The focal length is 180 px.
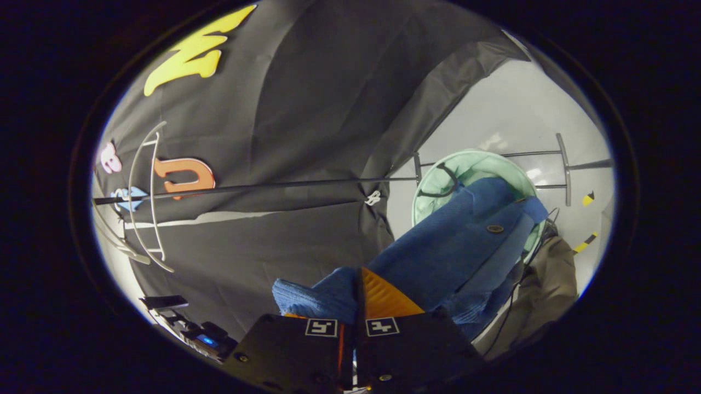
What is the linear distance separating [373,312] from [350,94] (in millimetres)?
739

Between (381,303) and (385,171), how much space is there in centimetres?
121.2

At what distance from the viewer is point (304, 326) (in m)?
0.064

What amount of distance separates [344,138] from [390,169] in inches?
20.62

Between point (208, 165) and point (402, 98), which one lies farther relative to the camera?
point (402, 98)

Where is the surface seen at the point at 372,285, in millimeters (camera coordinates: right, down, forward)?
(15, 70, 114)

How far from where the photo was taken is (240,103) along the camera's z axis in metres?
0.381

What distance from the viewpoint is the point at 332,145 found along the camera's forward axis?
2.697 feet

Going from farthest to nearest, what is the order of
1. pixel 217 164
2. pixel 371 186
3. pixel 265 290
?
pixel 371 186
pixel 265 290
pixel 217 164

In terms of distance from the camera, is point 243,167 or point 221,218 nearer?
point 243,167

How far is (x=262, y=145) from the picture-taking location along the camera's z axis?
1.943 feet

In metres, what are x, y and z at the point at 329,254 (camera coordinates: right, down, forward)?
(-0.152, 0.403, 1.114)

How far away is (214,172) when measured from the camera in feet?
1.791

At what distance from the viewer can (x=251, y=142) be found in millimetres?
540

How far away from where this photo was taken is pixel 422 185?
0.502m

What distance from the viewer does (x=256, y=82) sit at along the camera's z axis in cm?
34.6

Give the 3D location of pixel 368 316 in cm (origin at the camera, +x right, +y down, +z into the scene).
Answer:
(1.0, 7.6, 8.1)

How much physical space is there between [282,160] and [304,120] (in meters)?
0.234

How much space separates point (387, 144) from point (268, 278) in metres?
1.239

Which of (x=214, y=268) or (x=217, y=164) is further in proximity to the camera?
(x=214, y=268)

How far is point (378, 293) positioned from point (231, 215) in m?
0.960

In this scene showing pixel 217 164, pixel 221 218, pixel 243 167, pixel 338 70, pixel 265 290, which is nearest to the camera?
pixel 338 70

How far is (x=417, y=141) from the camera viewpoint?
95.6cm
